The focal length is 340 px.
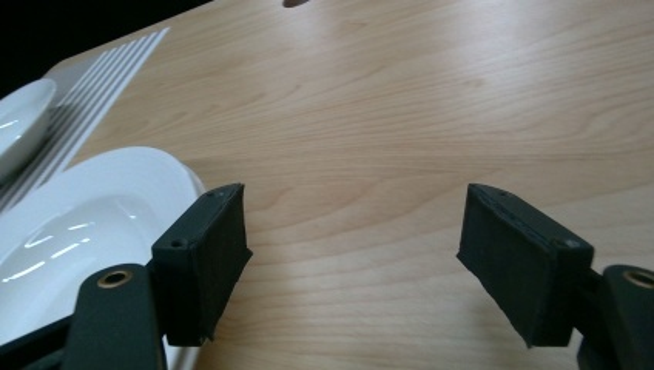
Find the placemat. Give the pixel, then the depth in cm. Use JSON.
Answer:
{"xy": [108, 70], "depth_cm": 47.2}

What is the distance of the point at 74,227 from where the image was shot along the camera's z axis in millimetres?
204

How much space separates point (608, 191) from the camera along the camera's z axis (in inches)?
5.12

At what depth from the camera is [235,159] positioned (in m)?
0.235

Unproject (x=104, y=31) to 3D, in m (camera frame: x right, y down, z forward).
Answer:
(-0.858, -0.592, 1.284)

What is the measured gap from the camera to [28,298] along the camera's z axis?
198mm

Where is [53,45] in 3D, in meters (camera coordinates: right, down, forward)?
(-0.981, -0.500, 1.196)

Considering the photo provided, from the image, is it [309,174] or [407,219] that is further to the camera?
[309,174]

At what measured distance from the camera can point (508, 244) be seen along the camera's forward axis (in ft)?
0.252

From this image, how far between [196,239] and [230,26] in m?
0.382

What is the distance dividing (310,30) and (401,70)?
12.4cm

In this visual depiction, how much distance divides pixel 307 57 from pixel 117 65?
343 mm

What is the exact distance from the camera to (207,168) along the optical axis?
24.1 cm

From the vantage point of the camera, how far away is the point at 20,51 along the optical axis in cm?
113.5

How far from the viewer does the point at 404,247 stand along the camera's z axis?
149 millimetres

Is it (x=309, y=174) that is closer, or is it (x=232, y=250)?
(x=232, y=250)

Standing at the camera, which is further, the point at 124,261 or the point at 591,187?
the point at 124,261

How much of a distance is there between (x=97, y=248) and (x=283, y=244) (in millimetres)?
115
